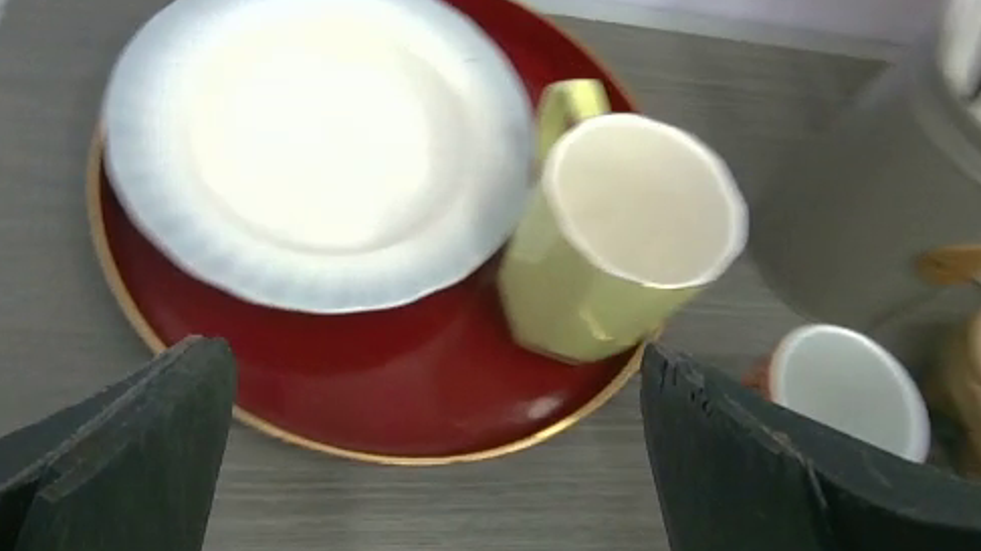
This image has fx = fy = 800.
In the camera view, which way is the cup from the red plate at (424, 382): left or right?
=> Right.
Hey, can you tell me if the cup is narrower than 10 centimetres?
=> Yes.
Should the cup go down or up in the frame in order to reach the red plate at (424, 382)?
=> Down.
